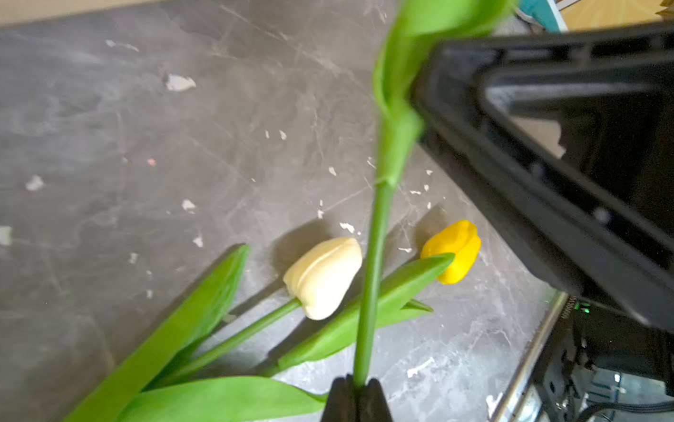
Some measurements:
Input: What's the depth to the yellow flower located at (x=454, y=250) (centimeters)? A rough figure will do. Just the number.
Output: 22
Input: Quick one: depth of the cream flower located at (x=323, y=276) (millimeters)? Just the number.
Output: 161
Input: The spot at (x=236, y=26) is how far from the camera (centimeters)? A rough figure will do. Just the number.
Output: 19
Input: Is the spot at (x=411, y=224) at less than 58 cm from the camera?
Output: Yep
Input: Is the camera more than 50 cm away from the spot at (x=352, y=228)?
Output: Nope
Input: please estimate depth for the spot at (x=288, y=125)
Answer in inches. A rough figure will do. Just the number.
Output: 8
